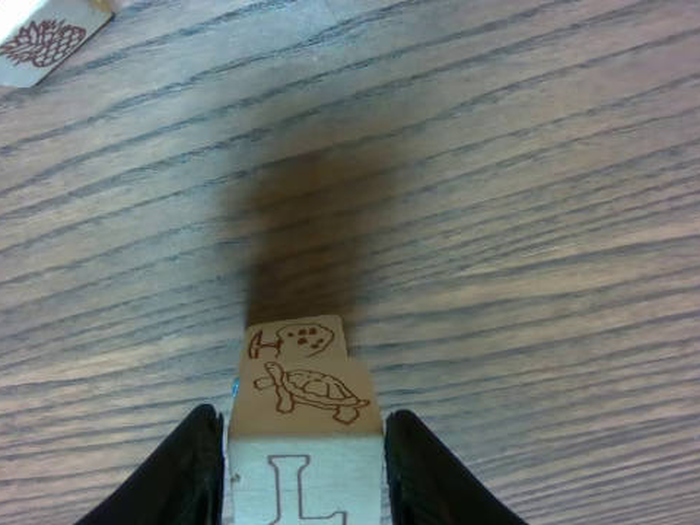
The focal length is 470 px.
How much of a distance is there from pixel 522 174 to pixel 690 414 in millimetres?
109

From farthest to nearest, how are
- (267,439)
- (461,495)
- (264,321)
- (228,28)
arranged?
(264,321) > (228,28) > (267,439) > (461,495)

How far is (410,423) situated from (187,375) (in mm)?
90

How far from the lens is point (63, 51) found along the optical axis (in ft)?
0.375

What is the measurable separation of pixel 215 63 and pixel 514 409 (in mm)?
144

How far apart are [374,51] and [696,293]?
5.01 inches

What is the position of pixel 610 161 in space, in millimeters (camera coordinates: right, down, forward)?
(75, -29, 142)

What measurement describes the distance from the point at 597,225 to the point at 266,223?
0.326ft

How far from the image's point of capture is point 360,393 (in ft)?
0.327

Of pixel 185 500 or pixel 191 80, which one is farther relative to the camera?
pixel 191 80

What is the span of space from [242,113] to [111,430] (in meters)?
0.112

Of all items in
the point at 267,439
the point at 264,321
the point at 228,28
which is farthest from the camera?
the point at 264,321

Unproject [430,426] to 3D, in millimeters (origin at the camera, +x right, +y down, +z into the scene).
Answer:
(27, 56, 163)

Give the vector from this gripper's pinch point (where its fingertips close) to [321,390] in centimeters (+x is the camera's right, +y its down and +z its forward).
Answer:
(0.1, -0.7, 0.6)

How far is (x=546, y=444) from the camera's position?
17.0 cm

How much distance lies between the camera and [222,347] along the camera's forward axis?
0.147 metres

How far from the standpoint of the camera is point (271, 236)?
0.454 ft

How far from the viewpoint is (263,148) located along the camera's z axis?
0.130 m

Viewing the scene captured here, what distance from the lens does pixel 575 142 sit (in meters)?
0.139

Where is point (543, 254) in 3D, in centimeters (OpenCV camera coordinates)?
(5.9, -0.2, 14.9)

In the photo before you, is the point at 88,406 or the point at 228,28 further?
the point at 88,406

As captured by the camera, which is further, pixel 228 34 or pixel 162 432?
pixel 162 432

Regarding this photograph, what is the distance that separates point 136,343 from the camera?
0.144 m

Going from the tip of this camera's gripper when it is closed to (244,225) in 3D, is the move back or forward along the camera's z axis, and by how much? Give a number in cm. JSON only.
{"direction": "forward", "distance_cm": 4.2}

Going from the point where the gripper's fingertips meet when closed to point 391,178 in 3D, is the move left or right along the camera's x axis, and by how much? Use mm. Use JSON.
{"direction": "right", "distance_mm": 19}

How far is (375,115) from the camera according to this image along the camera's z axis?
0.131 meters

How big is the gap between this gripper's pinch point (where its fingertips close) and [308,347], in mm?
35
